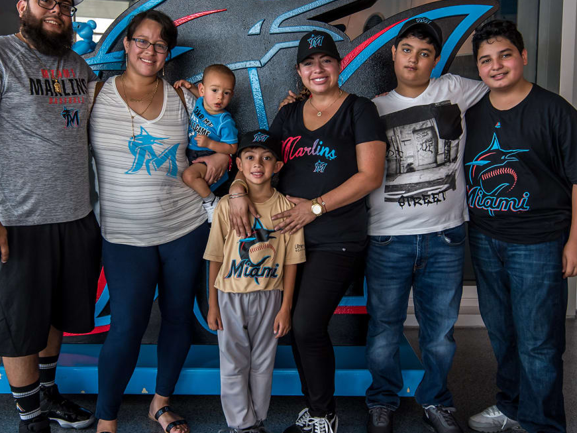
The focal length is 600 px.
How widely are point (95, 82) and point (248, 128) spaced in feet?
3.49

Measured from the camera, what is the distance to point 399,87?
8.09 ft

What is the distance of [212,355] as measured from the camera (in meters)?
3.00

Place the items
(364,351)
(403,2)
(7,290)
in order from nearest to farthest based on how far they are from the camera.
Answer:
(7,290), (364,351), (403,2)

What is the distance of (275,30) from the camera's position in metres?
3.22

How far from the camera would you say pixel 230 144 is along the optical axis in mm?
2505

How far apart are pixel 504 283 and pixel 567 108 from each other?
2.28 ft

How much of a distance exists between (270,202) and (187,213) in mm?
361

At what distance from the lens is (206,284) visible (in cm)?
338

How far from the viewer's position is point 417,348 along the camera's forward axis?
359cm

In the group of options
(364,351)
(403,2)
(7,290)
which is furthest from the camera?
(403,2)

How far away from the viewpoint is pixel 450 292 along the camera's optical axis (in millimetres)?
2444

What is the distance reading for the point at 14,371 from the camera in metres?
2.24

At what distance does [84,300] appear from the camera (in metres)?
2.36

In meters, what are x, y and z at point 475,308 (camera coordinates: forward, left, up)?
(4.11, -1.26, -0.61)

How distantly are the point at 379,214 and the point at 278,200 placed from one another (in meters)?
0.42

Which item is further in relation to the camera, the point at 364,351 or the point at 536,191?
the point at 364,351

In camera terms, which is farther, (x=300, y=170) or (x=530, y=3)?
(x=530, y=3)

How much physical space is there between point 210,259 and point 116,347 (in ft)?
1.63

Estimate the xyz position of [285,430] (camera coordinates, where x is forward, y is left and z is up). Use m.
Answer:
(2.49, 0.01, -0.88)

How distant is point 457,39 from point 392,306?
5.62 ft

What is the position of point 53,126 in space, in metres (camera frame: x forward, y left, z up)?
(2.19, 0.87, 0.33)

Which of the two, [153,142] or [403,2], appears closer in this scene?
[153,142]
